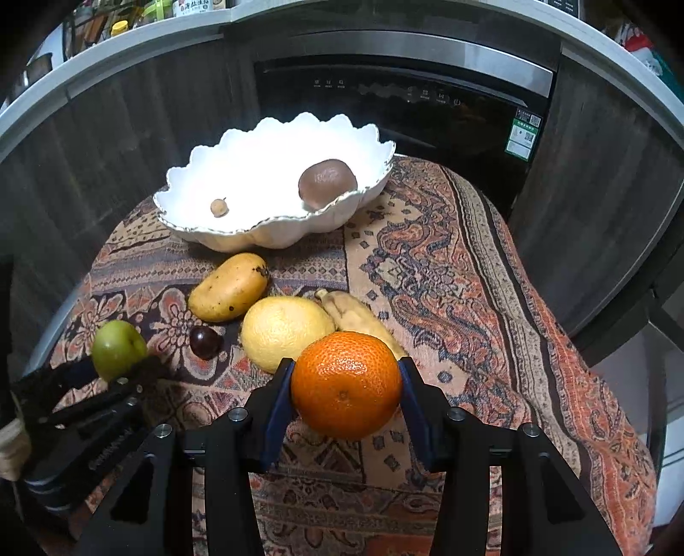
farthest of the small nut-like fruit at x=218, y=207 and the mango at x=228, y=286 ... The small nut-like fruit.
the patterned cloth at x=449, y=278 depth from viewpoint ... 23.0 centimeters.
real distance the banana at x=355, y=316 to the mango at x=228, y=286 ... 10.3 centimeters.
